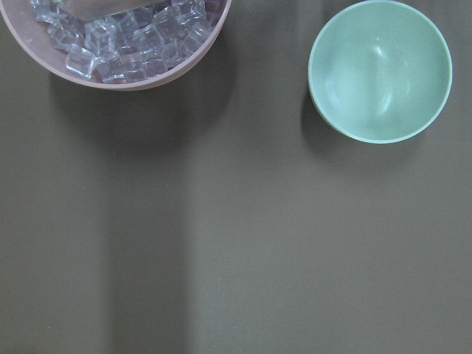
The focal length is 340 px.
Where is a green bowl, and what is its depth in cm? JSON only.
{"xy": [380, 64], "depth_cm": 36.3}
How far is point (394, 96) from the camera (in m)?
0.36
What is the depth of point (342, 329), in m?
0.37
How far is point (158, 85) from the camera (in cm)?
30.4
